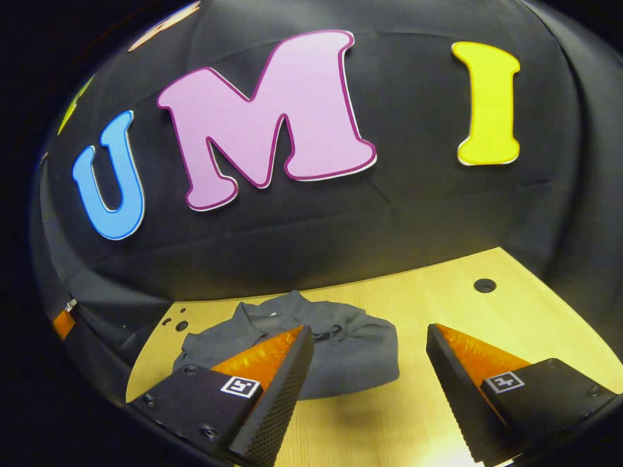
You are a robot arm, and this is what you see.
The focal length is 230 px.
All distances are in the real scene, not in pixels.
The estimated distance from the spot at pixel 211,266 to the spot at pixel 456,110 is 0.649 m.
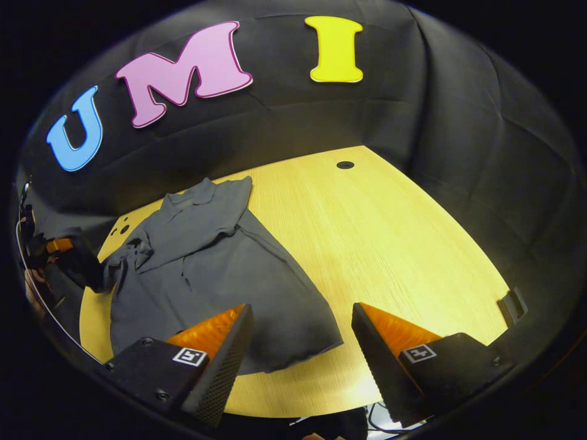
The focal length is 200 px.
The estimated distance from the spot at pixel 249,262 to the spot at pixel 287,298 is 0.113 m.
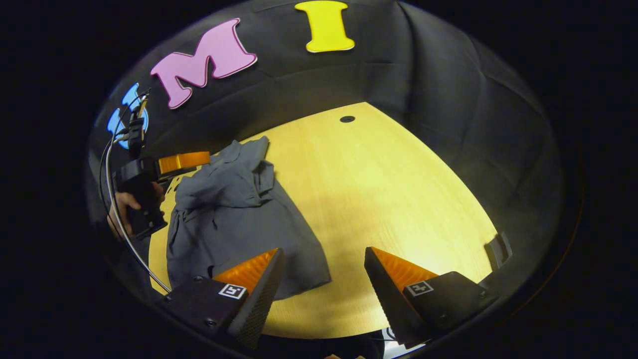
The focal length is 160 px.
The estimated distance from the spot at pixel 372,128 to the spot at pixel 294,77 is 0.339 m.
